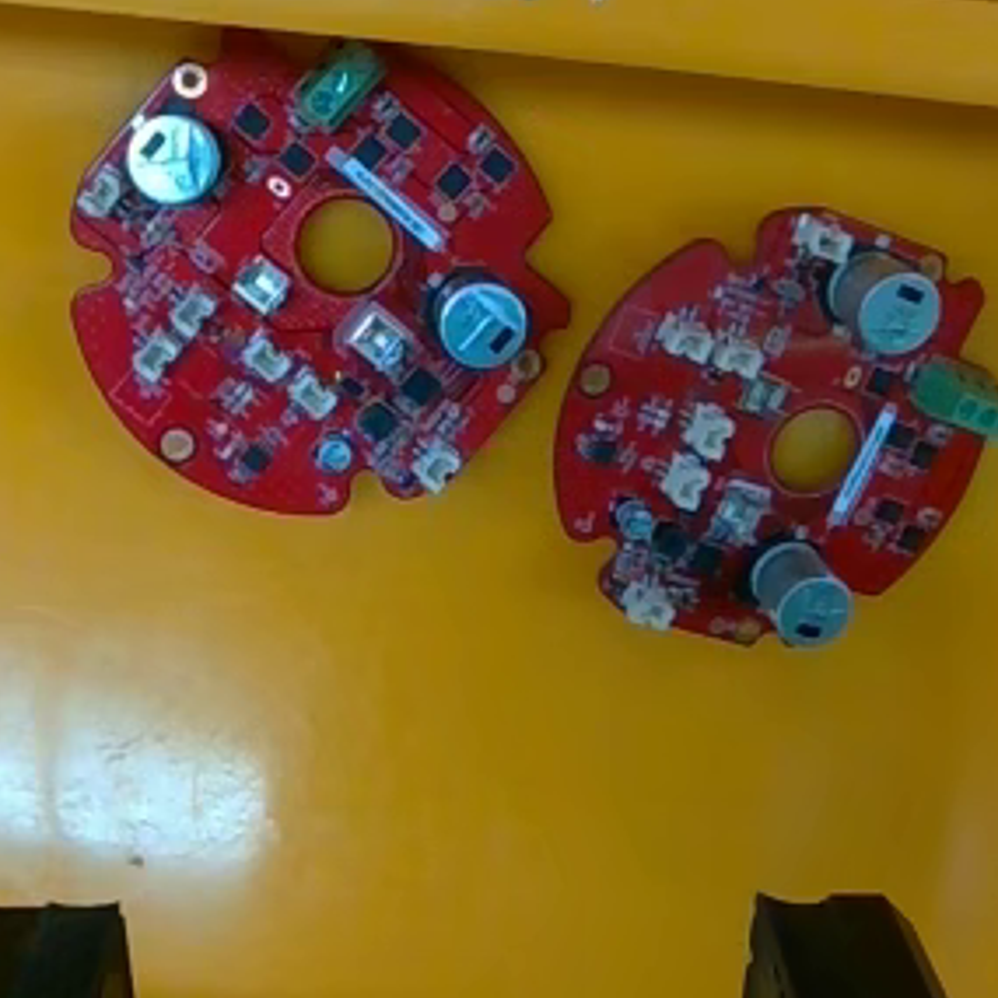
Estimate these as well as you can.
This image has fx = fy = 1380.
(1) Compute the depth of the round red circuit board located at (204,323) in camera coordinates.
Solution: 26.0 centimeters
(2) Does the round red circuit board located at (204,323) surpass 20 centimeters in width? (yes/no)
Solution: no
